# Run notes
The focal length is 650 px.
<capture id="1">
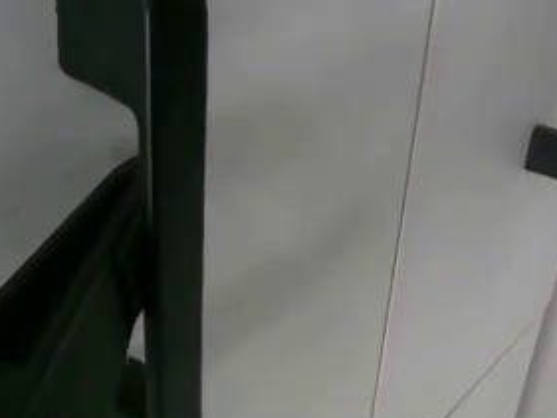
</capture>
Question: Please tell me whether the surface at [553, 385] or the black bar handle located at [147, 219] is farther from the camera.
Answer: the surface at [553, 385]

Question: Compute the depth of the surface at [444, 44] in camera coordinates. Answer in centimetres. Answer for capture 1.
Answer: approx. 19.9 centimeters

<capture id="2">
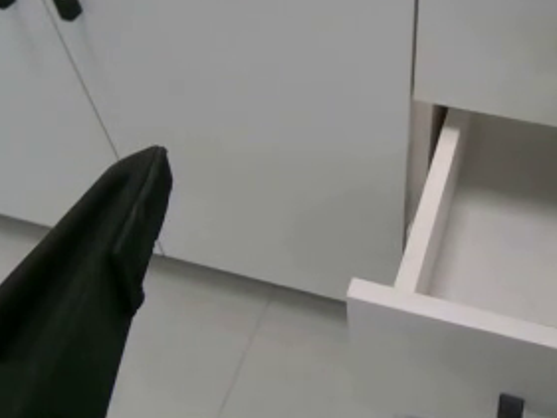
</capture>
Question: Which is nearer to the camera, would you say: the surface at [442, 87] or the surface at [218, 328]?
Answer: the surface at [442, 87]

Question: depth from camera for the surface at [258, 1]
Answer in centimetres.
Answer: approx. 59.4 centimeters

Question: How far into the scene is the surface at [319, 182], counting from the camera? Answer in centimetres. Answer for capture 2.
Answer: approx. 76.5 centimeters

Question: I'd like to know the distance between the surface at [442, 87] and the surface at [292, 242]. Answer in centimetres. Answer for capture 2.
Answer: approx. 36.2 centimeters

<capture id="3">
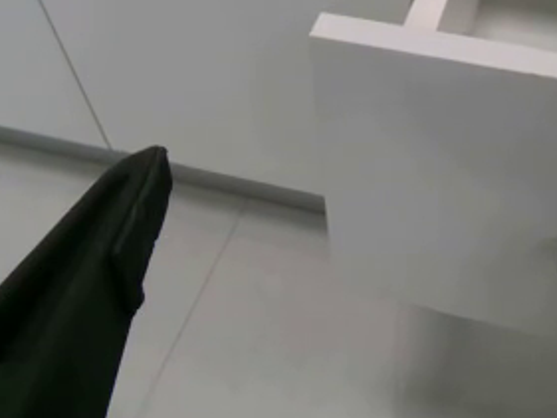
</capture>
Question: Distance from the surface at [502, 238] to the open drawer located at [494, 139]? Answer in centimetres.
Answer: approx. 7.7 centimeters

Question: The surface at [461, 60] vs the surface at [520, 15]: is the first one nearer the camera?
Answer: yes

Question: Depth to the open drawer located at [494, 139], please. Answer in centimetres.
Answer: approx. 30.4 centimeters

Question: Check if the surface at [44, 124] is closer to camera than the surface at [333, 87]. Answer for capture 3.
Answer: no

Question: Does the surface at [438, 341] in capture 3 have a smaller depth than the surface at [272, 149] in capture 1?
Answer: no

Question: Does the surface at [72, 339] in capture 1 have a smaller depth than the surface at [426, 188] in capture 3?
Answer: yes

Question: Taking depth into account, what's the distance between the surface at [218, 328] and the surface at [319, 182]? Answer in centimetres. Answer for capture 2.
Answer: approx. 40.2 centimeters

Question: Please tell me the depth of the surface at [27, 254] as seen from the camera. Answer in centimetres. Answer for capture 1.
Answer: approx. 11.7 centimeters

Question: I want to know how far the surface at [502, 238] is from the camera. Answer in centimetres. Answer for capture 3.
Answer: approx. 35.7 centimeters

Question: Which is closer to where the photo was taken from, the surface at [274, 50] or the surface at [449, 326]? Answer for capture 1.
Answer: the surface at [274, 50]

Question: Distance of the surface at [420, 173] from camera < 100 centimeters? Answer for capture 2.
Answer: yes

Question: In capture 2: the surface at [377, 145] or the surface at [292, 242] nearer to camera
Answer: the surface at [377, 145]

